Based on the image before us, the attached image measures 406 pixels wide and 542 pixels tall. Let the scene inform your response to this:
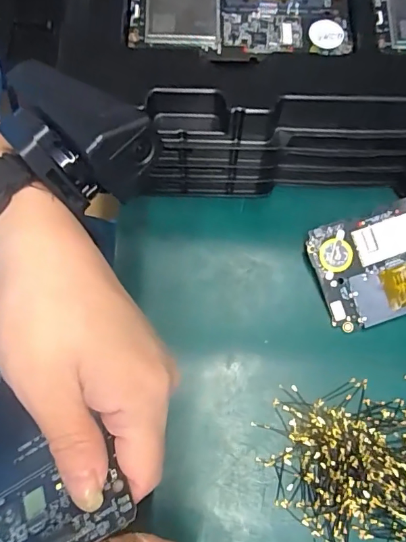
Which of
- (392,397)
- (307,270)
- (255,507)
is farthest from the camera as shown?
(307,270)

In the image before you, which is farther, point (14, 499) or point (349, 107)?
point (349, 107)

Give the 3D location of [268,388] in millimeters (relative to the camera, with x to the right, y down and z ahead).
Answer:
(39, 71, 260)

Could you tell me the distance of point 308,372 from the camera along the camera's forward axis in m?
0.26

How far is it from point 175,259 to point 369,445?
0.526 ft

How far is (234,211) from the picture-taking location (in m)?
0.31

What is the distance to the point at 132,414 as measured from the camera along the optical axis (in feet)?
0.52

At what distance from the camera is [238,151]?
0.28 m

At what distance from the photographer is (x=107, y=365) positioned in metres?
0.16

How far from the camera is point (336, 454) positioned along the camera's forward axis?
0.786ft

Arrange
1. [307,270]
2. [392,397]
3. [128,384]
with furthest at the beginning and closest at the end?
[307,270] → [392,397] → [128,384]

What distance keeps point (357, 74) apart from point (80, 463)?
0.24 metres

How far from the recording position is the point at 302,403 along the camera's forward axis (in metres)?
0.26

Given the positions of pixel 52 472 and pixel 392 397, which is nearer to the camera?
pixel 52 472

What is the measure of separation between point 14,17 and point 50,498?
0.33 m

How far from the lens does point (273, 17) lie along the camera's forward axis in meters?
0.29

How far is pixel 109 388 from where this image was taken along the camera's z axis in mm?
157

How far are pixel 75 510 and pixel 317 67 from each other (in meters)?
0.25

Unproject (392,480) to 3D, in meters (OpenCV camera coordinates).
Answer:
(0.106, 0.117, 0.234)

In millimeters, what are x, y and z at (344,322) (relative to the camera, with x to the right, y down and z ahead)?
(87, 34, 276)

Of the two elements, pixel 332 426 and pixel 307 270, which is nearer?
pixel 332 426

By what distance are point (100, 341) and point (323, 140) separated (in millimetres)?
190

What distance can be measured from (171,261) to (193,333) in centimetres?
4.9
